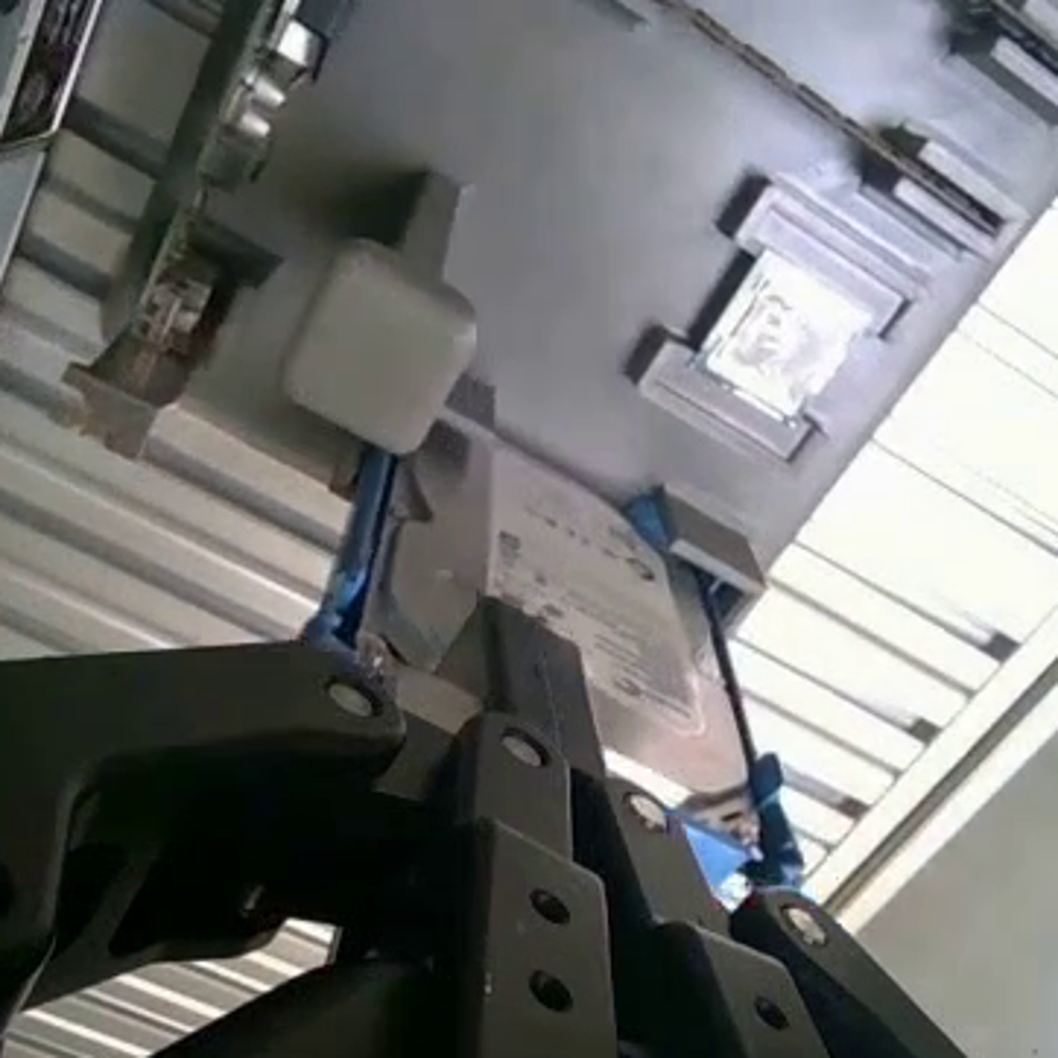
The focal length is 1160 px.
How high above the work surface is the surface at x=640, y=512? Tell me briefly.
Relative to the work surface, the height of the surface at x=640, y=512 is 19 mm.
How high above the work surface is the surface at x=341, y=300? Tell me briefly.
Relative to the work surface, the height of the surface at x=341, y=300 is 145 mm.
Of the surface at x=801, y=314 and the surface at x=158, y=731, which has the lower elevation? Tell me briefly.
Of the surface at x=801, y=314 and the surface at x=158, y=731, the surface at x=801, y=314 is lower.
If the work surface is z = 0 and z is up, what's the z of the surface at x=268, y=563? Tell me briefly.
Measured up from the work surface, the surface at x=268, y=563 is at 0 mm.
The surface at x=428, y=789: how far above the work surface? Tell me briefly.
Relative to the work surface, the height of the surface at x=428, y=789 is 259 mm.
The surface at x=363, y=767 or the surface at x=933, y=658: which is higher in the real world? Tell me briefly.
The one that's higher is the surface at x=363, y=767.
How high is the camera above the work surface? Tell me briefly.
The lens's height over the work surface is 348 mm.
